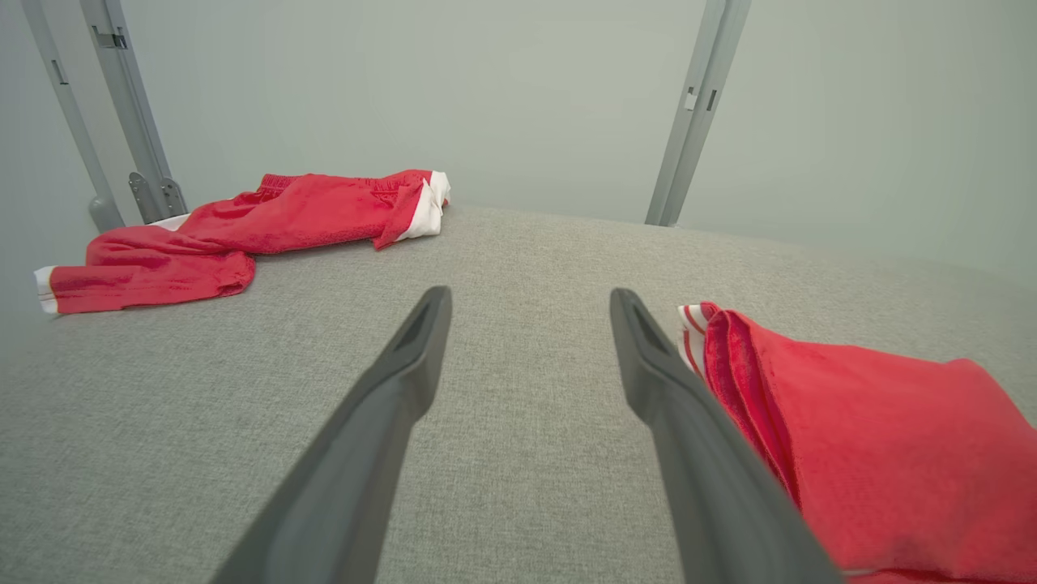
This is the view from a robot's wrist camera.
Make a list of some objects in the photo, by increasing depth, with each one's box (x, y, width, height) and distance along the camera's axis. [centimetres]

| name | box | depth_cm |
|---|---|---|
| red folded cloth | [681, 303, 356, 279] | 17.0 |
| red folded cloth | [36, 170, 414, 143] | 31.3 |

